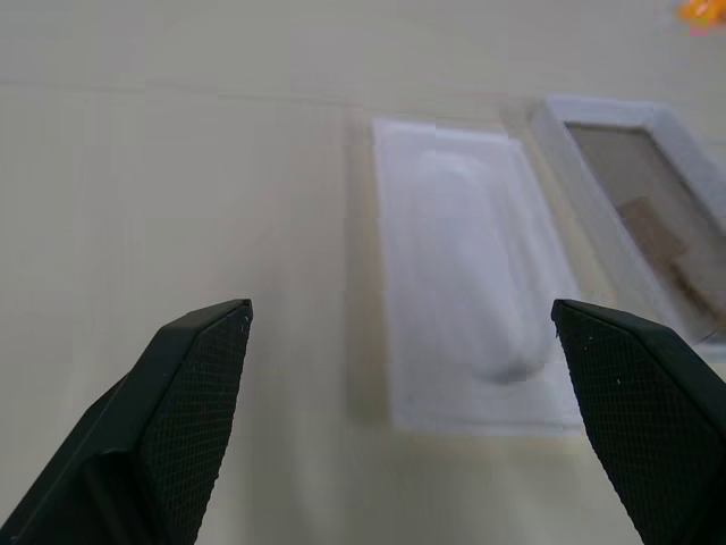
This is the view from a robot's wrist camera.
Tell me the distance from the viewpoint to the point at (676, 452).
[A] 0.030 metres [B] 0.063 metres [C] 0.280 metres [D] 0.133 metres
[B] 0.063 metres

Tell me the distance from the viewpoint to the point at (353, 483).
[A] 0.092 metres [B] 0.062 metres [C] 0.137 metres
[C] 0.137 metres

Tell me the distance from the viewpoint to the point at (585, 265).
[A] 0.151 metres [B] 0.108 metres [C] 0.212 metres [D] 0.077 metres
[C] 0.212 metres

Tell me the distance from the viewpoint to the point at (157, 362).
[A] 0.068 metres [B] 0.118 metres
[A] 0.068 metres

